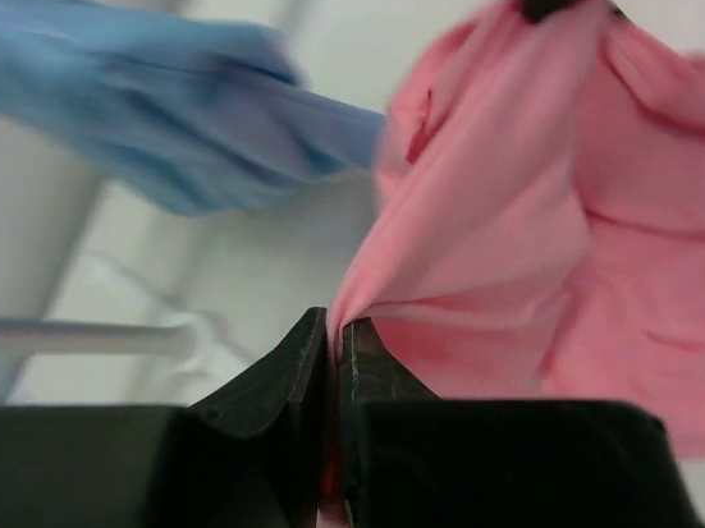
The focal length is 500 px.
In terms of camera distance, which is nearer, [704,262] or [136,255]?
[704,262]

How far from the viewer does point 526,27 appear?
0.21 m

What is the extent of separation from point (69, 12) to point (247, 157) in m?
0.10

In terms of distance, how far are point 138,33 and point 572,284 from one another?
0.875 feet

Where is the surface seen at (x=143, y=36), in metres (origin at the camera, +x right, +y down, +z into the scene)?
(-0.082, -0.089, 0.194)

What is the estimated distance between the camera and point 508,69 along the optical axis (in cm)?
20.2

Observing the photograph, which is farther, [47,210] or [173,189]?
[47,210]

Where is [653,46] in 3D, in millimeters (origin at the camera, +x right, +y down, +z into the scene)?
(188, -136, 308)

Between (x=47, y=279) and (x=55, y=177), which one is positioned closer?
(x=55, y=177)

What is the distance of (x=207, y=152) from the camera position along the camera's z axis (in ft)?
0.85

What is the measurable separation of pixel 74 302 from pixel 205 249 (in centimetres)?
19.9

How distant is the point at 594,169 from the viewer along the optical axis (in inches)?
12.04

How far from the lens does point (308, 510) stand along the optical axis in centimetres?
7.3

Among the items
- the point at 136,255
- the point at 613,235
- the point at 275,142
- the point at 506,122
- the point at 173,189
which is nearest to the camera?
the point at 506,122

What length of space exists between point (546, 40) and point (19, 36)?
0.706 ft

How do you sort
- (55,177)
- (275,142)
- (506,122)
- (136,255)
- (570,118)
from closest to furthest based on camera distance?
(506,122) < (570,118) < (275,142) < (136,255) < (55,177)

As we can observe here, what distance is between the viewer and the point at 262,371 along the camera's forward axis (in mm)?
95

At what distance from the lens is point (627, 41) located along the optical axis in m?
0.32

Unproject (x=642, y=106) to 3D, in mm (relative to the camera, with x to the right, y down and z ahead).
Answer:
(181, -98, 309)

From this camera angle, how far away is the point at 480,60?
21.6 cm

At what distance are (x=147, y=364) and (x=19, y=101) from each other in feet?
1.06

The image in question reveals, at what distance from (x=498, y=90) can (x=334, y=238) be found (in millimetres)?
242

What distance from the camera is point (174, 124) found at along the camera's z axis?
0.24m
